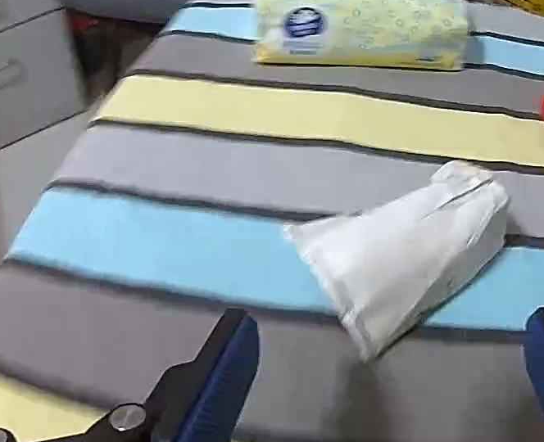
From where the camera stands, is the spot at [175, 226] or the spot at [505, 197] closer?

the spot at [505, 197]

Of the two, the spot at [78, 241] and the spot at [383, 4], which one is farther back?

the spot at [383, 4]

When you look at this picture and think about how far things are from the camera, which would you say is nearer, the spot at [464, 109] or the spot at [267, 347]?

the spot at [267, 347]

